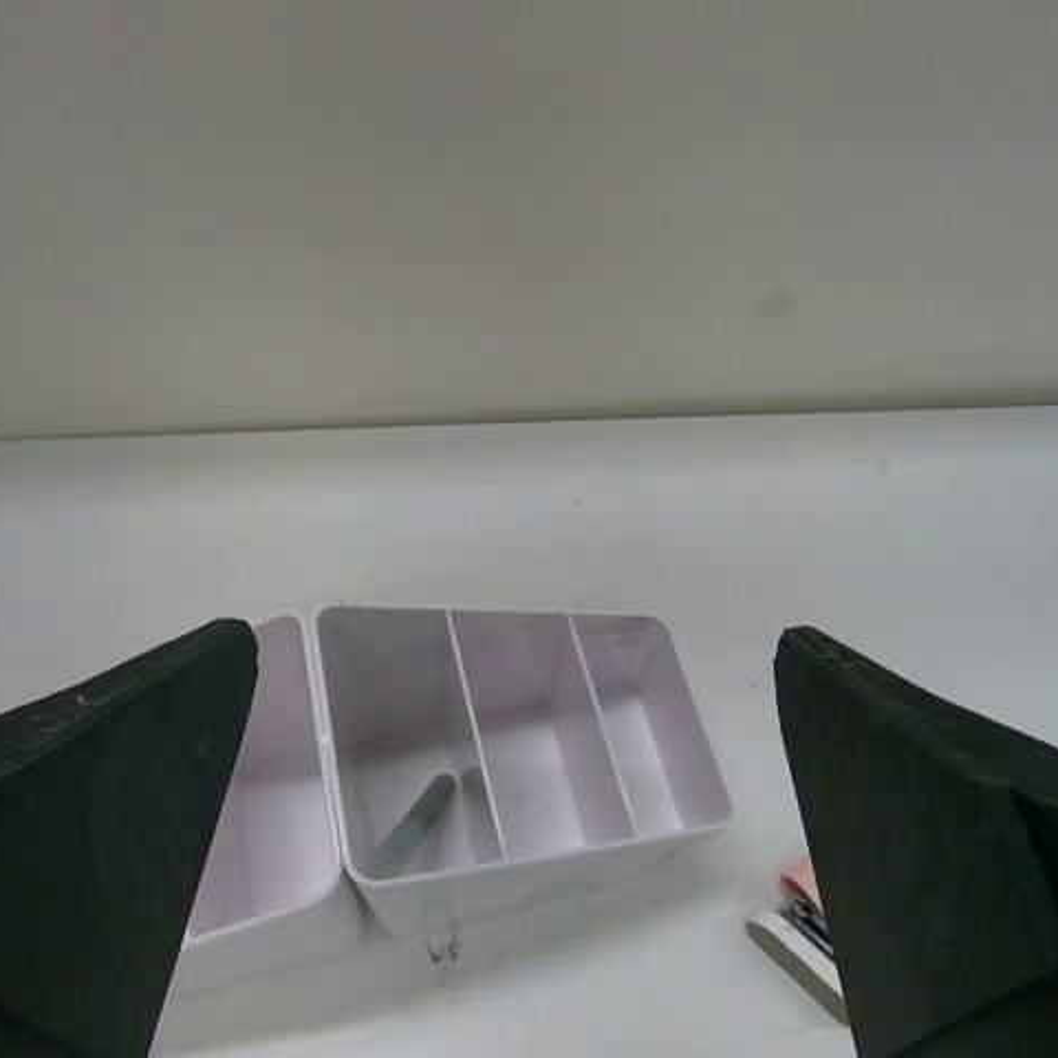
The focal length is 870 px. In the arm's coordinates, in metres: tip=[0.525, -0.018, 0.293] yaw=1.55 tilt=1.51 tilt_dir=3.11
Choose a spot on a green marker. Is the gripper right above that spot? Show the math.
Green marker: pixel (430, 799)
Spot straight below the gripper: (475, 878)
Error right in the picture ≈ -0.018 m
Error up in the picture ≈ 0.058 m
Picture right, in the arm's axes = (cos(yaw), sin(yaw)) = (cos(1.55), sin(1.55)) = (0.021, 1.000)
Picture up, in the arm's axes = (-sin(yaw), cos(yaw)) = (-1.000, 0.021)
Move = error right × picture right + error up × picture up = -0.018 × (0.021, 1.000) + 0.058 × (-1.000, 0.021) = (-0.058, -0.017) m
Goal = tip + move = (0.525, -0.018) + (-0.058, -0.017) = (0.467, -0.035) m
Distance to move = √((-0.058)² + (-0.017)²) = 0.060 m
Lined up (within 0.02 m)? 0.060 ≥ 0.02, so no
